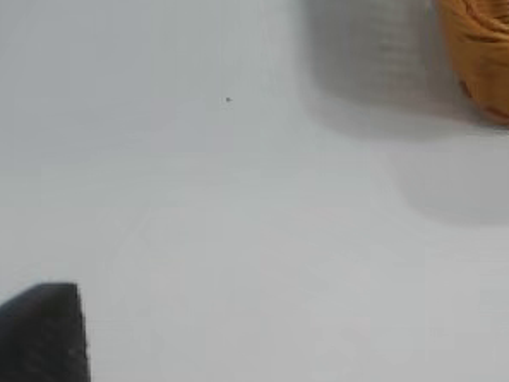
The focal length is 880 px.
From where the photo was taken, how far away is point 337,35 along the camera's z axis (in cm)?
51.4

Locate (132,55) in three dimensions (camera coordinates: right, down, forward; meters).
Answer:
(-0.067, -0.076, 0.506)

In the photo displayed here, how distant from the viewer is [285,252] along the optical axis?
1.389ft

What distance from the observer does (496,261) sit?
415mm

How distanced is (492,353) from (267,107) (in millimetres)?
180

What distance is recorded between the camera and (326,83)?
0.49m

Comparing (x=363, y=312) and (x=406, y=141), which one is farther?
(x=406, y=141)

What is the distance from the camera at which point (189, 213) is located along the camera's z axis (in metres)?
0.44

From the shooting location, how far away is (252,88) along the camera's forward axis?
0.49 meters

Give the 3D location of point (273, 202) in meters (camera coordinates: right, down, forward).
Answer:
(0.009, 0.006, 0.441)

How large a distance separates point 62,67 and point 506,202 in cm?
25.0

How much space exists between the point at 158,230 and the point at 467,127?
0.554ft

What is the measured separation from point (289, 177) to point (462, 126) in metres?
0.10

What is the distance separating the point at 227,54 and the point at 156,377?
7.75 inches

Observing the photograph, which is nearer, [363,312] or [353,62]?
[363,312]

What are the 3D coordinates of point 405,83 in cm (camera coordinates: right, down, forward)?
(8.4, -6.0, 48.6)

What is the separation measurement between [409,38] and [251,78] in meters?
0.10

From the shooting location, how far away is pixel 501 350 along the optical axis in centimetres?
38.7

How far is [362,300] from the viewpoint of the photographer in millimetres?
406

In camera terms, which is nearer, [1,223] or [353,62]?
[1,223]

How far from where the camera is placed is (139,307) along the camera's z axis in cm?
41.1
